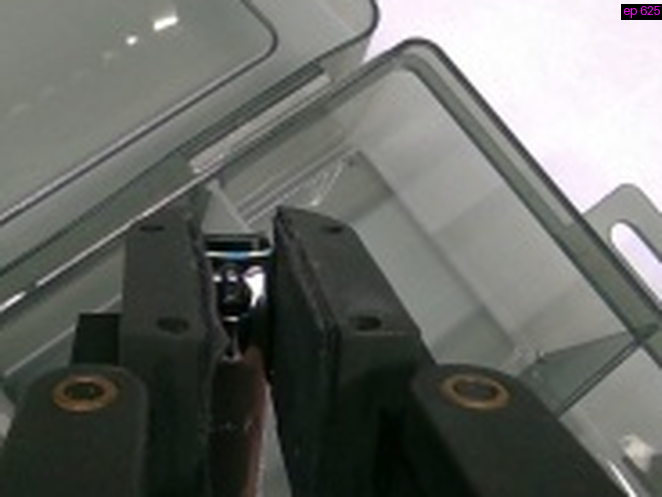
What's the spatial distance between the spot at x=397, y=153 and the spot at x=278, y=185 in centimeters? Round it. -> approximately 3 centimetres
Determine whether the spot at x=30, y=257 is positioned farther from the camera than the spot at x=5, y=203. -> nope
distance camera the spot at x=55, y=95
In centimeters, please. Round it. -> approximately 17 centimetres
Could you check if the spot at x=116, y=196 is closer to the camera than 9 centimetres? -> nope
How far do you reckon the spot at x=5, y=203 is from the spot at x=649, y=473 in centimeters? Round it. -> approximately 14 centimetres
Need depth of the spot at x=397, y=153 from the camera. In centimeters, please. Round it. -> approximately 17 centimetres
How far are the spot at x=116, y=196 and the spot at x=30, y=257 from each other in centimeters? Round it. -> approximately 2 centimetres
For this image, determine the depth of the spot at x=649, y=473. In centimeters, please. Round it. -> approximately 17 centimetres
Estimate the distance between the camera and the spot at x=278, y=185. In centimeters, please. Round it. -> approximately 17 centimetres
